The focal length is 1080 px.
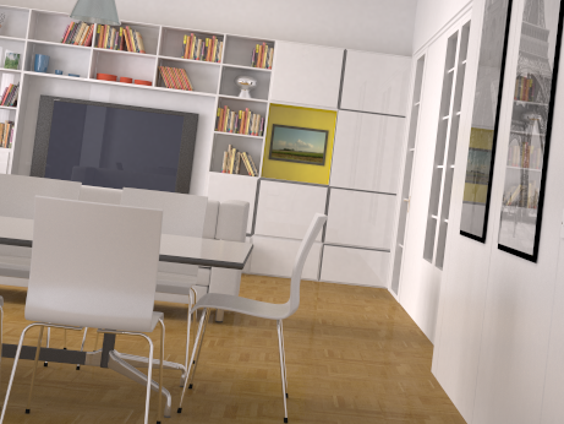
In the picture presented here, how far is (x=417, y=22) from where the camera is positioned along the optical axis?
1151 cm

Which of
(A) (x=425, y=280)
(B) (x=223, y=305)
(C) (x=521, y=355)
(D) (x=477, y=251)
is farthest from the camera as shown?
(A) (x=425, y=280)

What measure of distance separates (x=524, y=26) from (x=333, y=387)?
7.32 feet

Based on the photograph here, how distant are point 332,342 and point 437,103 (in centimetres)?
262

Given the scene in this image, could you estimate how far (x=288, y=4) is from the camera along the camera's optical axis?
11823mm

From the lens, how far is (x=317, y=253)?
11533 mm

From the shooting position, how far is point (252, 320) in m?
8.14

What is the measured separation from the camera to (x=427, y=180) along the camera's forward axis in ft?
30.2

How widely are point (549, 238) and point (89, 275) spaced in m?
1.75

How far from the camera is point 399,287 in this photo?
34.0ft

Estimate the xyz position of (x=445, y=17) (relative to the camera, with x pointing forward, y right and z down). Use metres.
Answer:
(9.16, 1.40, -1.66)

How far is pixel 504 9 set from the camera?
17.7 feet

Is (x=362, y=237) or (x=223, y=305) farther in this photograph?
(x=362, y=237)

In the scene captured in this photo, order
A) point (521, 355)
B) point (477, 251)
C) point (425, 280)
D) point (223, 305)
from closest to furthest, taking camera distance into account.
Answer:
point (521, 355) → point (223, 305) → point (477, 251) → point (425, 280)

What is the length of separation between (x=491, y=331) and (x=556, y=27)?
1500 millimetres

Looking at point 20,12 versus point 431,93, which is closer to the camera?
point 431,93

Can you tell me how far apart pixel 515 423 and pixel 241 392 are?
5.52 ft

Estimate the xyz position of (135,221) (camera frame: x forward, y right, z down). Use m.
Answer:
(4.17, -0.55, 0.03)

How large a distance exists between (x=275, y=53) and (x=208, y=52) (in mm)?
709

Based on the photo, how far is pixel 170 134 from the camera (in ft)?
38.4

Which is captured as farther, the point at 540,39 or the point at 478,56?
the point at 478,56

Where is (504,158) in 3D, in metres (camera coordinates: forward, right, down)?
(5.08, 1.06, -0.25)

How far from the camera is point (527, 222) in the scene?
14.3 feet
